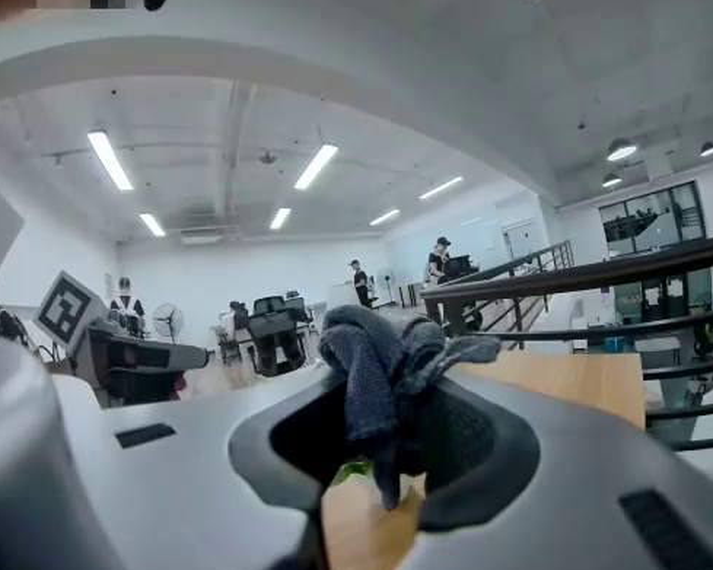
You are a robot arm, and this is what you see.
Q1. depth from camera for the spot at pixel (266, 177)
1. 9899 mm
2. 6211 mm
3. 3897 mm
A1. 3. 3897 mm

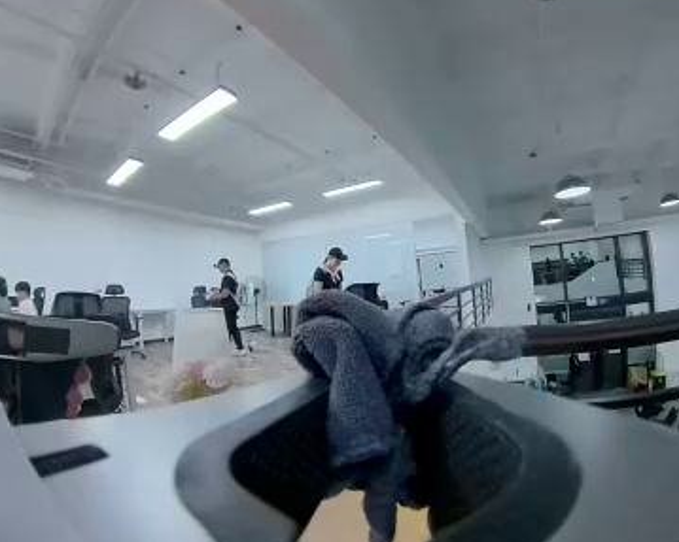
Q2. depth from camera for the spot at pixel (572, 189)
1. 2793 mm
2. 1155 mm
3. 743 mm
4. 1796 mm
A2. 1. 2793 mm

